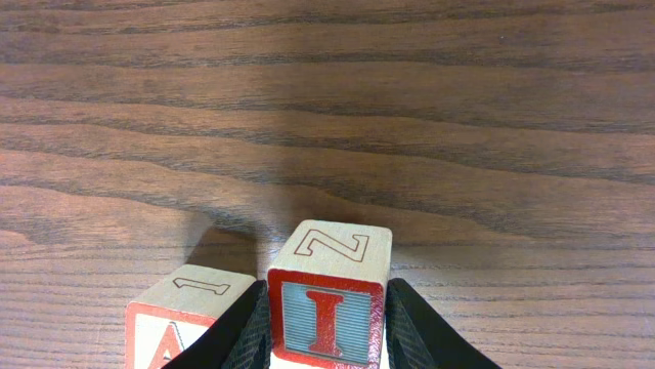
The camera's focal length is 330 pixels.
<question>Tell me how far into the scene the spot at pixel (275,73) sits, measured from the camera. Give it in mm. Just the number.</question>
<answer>112</answer>
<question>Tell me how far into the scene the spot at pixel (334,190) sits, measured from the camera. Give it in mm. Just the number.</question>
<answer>114</answer>
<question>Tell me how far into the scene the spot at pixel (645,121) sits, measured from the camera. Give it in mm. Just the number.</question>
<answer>99</answer>
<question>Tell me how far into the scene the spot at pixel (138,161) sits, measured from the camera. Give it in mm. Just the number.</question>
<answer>122</answer>
